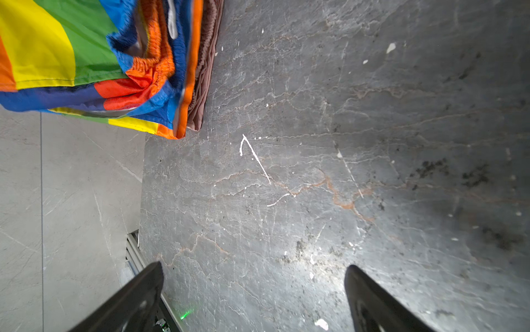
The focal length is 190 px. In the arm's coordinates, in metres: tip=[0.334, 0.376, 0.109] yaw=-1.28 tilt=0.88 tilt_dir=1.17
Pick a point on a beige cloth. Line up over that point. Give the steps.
Beige cloth: at (208, 52)
Spot straight below the gripper: (325, 230)
Error right in the image ≈ -0.163 m
Error up in the image ≈ 0.216 m
Image right, in the arm's axes = (cos(yaw), sin(yaw)) = (cos(-1.28), sin(-1.28)) = (0.287, -0.958)
Image up, in the arm's axes = (-sin(yaw), cos(yaw)) = (0.958, 0.287)
Move = error right × image right + error up × image up = -0.163 × (0.287, -0.958) + 0.216 × (0.958, 0.287) = (0.160, 0.218) m
Target = tip + move = (0.334, 0.376) + (0.160, 0.218) = (0.494, 0.594) m
Distance to move = √(0.160² + 0.218²) = 0.270 m
Already lined up (within 0.02 m)? 0.270 ≥ 0.02, so no
